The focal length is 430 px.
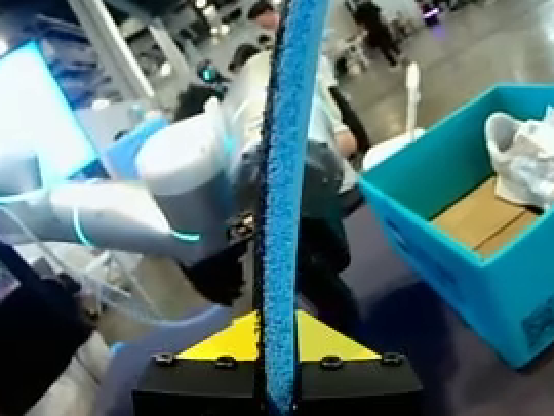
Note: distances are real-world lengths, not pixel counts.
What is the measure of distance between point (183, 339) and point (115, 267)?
377.8 centimetres

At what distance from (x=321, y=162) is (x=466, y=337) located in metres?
0.278

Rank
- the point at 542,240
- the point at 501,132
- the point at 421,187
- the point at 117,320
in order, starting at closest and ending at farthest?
the point at 542,240, the point at 501,132, the point at 421,187, the point at 117,320

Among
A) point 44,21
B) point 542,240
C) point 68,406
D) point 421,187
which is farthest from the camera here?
point 44,21

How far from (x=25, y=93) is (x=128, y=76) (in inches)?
211.21

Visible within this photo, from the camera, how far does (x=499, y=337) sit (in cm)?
35.5

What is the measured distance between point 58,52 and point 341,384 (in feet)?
27.011

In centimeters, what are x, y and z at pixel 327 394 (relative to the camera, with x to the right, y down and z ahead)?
(0.9, 3.6, 7.7)

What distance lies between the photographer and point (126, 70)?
6.543 meters

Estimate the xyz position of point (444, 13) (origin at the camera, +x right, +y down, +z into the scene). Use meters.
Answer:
(2.971, -3.369, 6.647)

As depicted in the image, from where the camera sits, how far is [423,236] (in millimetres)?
428

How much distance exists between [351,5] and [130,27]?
4193 mm

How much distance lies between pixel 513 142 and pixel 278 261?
1.789 ft

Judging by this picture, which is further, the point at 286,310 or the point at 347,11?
the point at 347,11

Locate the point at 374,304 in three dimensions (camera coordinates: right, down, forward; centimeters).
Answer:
(13.8, 14.0, 59.8)

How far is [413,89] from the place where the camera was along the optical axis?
2028 millimetres

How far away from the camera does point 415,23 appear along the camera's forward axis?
683.4cm

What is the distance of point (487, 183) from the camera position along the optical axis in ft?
2.203

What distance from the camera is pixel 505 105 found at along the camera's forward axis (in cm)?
62.0

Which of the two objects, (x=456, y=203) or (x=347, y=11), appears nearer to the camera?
(x=456, y=203)

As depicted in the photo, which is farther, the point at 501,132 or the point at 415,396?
the point at 501,132

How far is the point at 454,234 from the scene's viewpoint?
2.006 feet

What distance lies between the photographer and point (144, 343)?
895 millimetres
